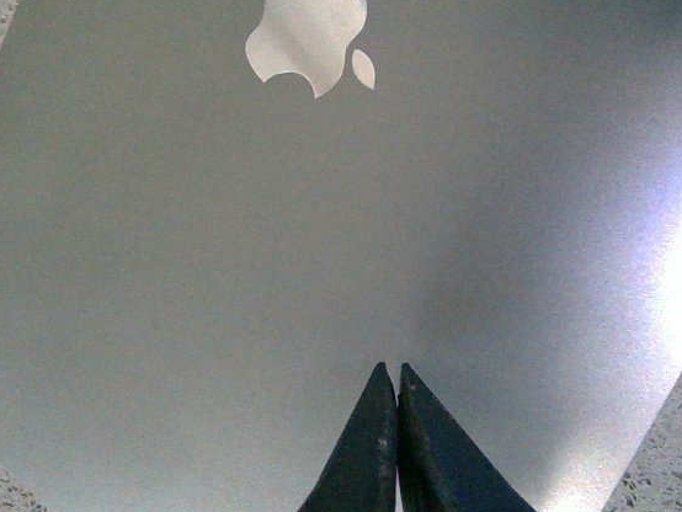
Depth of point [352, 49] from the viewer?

~4.8 inches.

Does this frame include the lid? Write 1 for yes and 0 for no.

1

